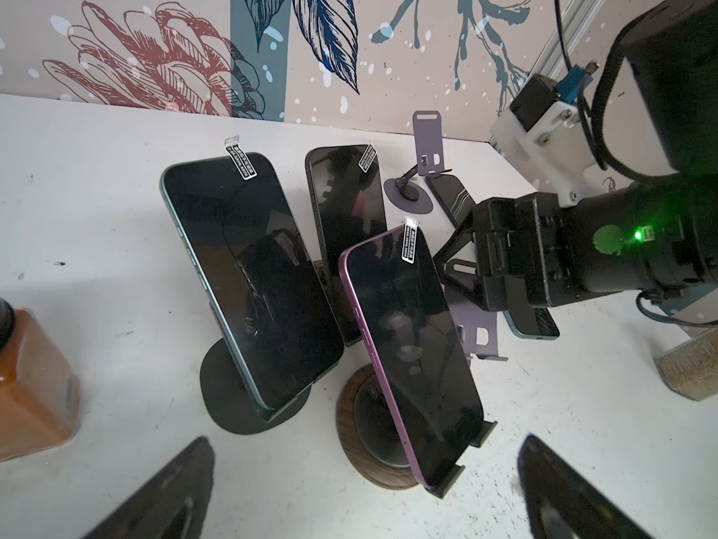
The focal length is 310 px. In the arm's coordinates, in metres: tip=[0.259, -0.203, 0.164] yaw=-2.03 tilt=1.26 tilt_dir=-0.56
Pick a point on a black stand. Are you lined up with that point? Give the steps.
Black stand: pixel (234, 415)
Going straight down, the gripper lands at: (286, 531)
Gap right in the picture ~ -0.048 m
Gap up in the picture ~ 0.062 m
Picture right, in the arm's axes = (cos(yaw), sin(yaw)) = (cos(-2.03), sin(-2.03)) = (-0.443, -0.896)
Picture up, in the arm's axes = (-sin(yaw), cos(yaw)) = (0.896, -0.443)
Move = gap right * picture right + gap up * picture up = -0.048 * (-0.443, -0.896) + 0.062 * (0.896, -0.443) = (0.077, 0.016) m
New position = tip + move = (0.259, -0.203) + (0.077, 0.016) = (0.336, -0.187) m
Length of the move = sqrt(0.077**2 + 0.016**2) = 0.079 m
Lined up (within 0.02 m)? 0.079 >= 0.02, so no
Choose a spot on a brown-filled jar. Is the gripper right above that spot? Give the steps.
Brown-filled jar: pixel (0, 383)
Going straight down, the gripper lands at: (286, 531)
Gap right in the picture ~ -0.141 m
Gap up in the picture ~ 0.035 m
Picture right, in the arm's axes = (cos(yaw), sin(yaw)) = (cos(-2.03), sin(-2.03)) = (-0.443, -0.896)
Picture up, in the arm's axes = (-sin(yaw), cos(yaw)) = (0.896, -0.443)
Move = gap right * picture right + gap up * picture up = -0.141 * (-0.443, -0.896) + 0.035 * (0.896, -0.443) = (0.094, 0.111) m
New position = tip + move = (0.259, -0.203) + (0.094, 0.111) = (0.353, -0.092) m
Length of the move = sqrt(0.094**2 + 0.111**2) = 0.145 m
Lined up (within 0.02 m)? 0.145 >= 0.02, so no
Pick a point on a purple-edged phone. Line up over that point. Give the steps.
Purple-edged phone: pixel (394, 292)
Going straight down, the gripper lands at: (286, 531)
Gap right in the picture ~ 0.033 m
Gap up in the picture ~ 0.096 m
Picture right, in the arm's axes = (cos(yaw), sin(yaw)) = (cos(-2.03), sin(-2.03)) = (-0.443, -0.896)
Picture up, in the arm's axes = (-sin(yaw), cos(yaw)) = (0.896, -0.443)
Move = gap right * picture right + gap up * picture up = 0.033 * (-0.443, -0.896) + 0.096 * (0.896, -0.443) = (0.071, -0.072) m
New position = tip + move = (0.259, -0.203) + (0.071, -0.072) = (0.330, -0.275) m
Length of the move = sqrt(0.071**2 + (-0.072)**2) = 0.101 m
Lined up before the move (within 0.02 m)? 0.101 >= 0.02, so no
